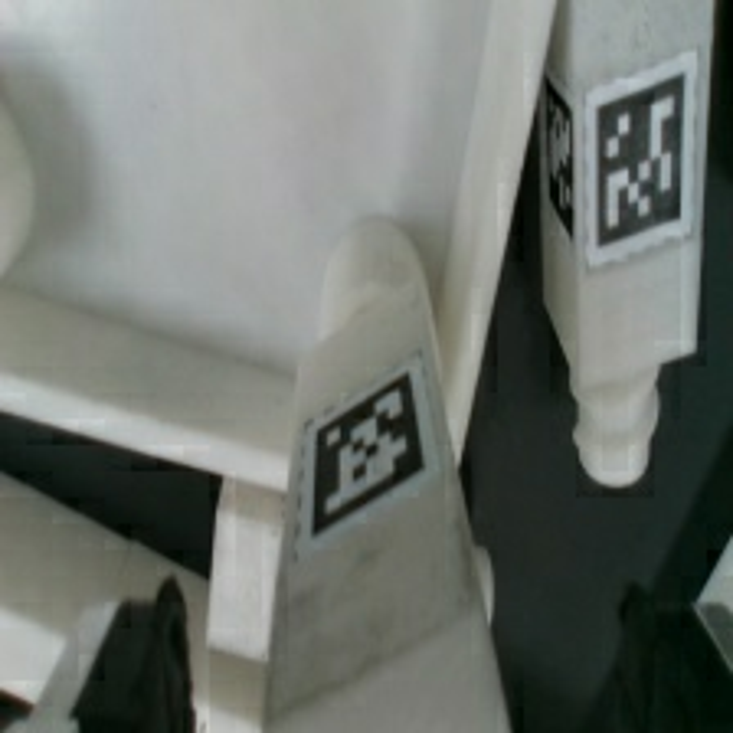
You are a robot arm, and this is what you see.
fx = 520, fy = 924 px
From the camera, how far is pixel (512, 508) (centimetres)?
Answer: 18.2 centimetres
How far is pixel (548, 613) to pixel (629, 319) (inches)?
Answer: 3.5 inches
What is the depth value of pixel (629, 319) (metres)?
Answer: 0.129 metres
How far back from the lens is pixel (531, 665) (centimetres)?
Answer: 20.3 centimetres
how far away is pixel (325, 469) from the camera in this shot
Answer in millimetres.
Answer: 91 millimetres
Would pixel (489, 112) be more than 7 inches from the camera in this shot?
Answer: nope
